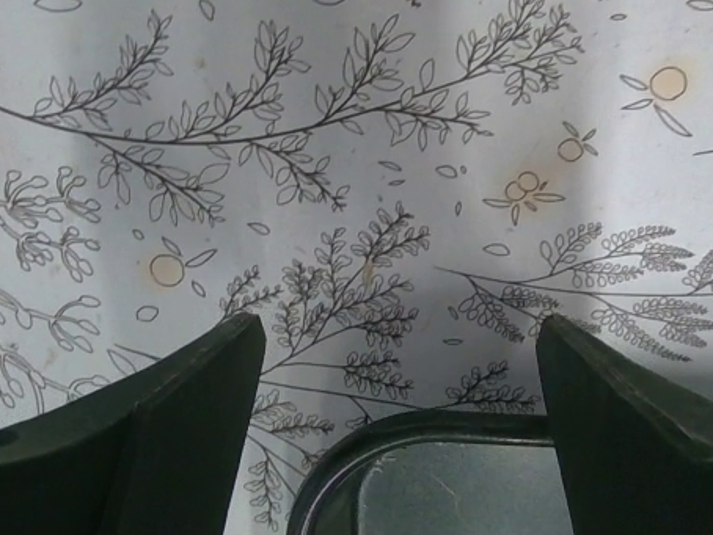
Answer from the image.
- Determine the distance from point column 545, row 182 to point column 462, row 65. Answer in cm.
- Approx. 3.5 centimetres.
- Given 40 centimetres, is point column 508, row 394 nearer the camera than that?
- Yes.
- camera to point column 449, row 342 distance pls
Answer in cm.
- Approx. 16.1 centimetres.
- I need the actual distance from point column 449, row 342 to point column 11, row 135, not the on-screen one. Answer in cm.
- Approx. 12.4 centimetres.
